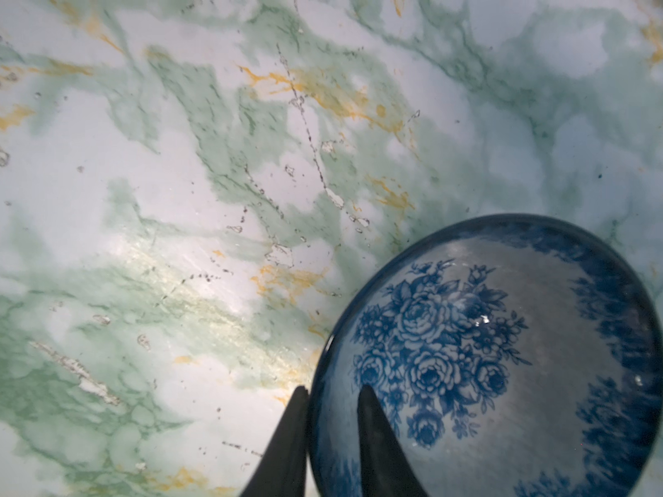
How far ahead of the fingertips, along the approach axis, is the blue rose-patterned bowl at 499,335?
=> 0.036 m
The gripper needs to line up with the blue rose-patterned bowl at 499,335; what side-to-side move does that take?
=> 0.080 m right
